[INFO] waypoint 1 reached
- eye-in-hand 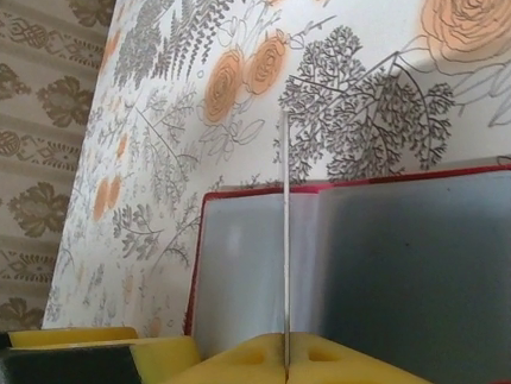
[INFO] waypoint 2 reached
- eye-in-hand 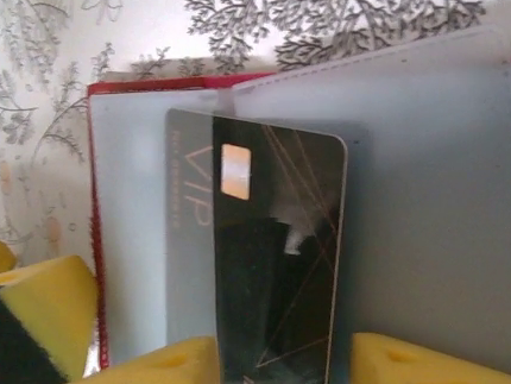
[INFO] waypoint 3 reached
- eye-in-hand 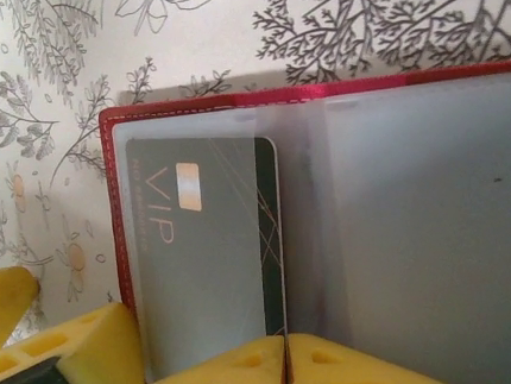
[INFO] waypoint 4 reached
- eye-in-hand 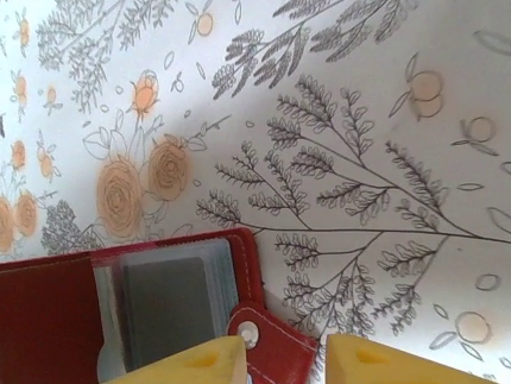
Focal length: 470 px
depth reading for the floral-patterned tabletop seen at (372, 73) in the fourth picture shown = 0.142 m
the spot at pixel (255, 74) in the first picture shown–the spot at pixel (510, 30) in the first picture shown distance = 0.122 m
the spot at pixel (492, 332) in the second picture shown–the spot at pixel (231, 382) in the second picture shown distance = 0.066 m
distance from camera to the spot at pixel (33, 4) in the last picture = 0.288 m
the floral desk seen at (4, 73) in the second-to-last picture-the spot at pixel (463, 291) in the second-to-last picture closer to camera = The spot at pixel (463, 291) in the second-to-last picture
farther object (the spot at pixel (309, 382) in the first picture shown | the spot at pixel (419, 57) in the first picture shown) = The spot at pixel (419, 57) in the first picture shown
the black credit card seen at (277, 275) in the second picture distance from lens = 0.102 m
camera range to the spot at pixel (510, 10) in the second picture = 0.072 m
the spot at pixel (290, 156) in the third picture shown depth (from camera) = 0.100 m
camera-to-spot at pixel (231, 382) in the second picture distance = 0.117 m
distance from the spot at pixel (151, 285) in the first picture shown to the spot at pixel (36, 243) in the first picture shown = 0.383 m
